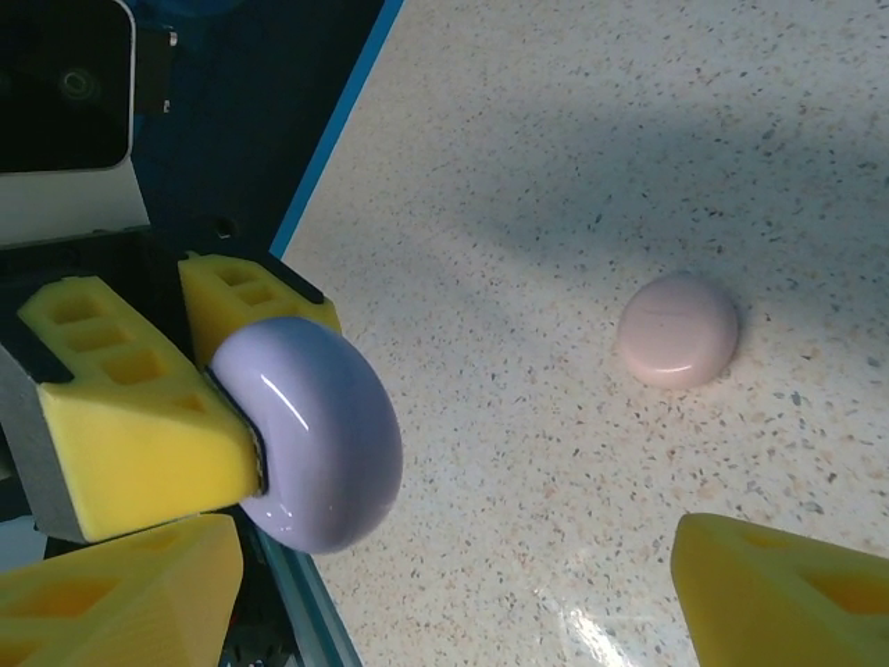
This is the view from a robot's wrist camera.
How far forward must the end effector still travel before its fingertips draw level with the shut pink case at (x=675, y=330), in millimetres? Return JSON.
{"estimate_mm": 132}
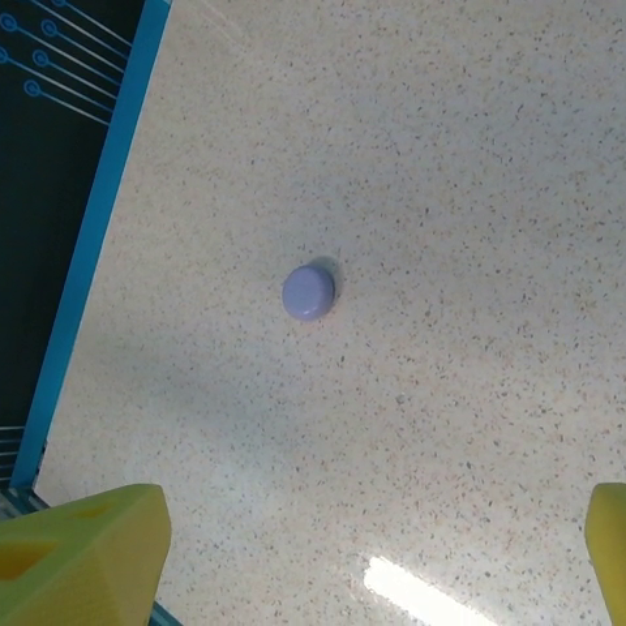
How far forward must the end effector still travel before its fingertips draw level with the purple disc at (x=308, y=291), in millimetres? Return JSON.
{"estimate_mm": 336}
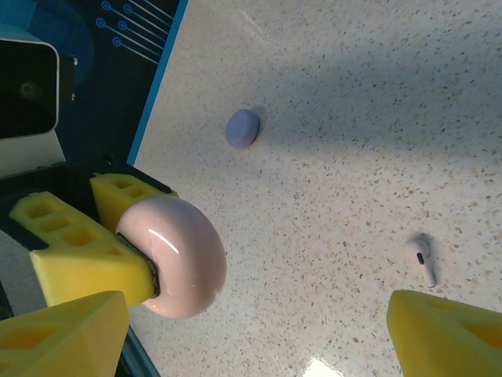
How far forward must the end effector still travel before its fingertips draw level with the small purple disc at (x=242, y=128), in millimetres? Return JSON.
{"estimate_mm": 297}
